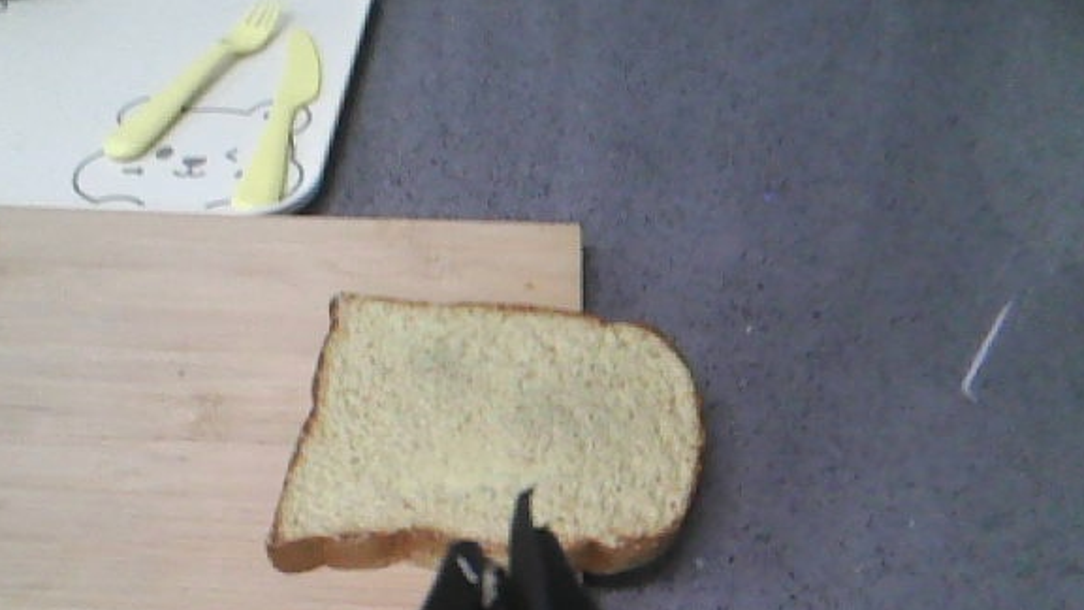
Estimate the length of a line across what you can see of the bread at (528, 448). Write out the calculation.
True span: about 13.9 cm
Opposite edges: (302, 431), (698, 461)
Apparent span = sqrt((698 - 302)^2 + (461 - 431)^2) = 397 px
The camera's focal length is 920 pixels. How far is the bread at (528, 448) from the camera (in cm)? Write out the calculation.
Depth = focal length * true span / apparent span = 920 * 13.9 / 397 = 32.2 cm
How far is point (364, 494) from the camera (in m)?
0.313
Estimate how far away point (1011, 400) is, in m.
0.370
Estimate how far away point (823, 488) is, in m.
0.346
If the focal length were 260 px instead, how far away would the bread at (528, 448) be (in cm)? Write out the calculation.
Depth = focal length * true span / apparent span = 260 * 13.9 / 397 = 9.1 cm
